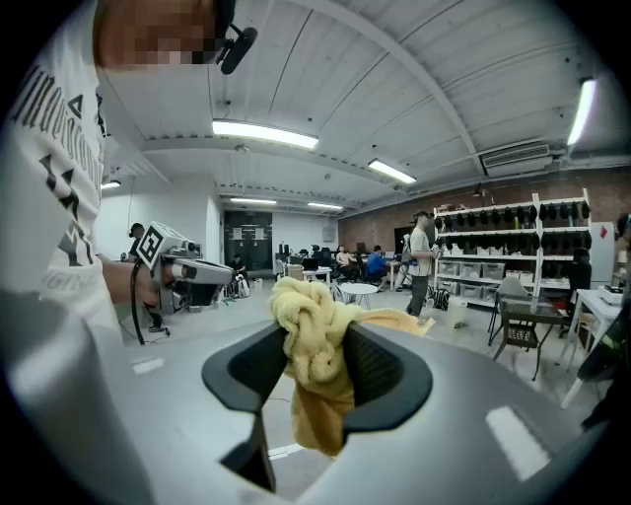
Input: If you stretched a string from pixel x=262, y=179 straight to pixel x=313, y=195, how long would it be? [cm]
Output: About 183.6 cm.
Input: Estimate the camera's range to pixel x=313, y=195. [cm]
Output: The camera is 490.6 cm from pixel x=313, y=195.
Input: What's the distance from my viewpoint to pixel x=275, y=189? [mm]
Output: The depth is 4426 mm.
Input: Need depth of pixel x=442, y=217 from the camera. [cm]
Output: Somewhere near 270.3 cm.
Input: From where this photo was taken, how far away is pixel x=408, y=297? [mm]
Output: I'd say 3222 mm.
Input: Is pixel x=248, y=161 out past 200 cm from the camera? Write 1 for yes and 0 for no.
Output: 1
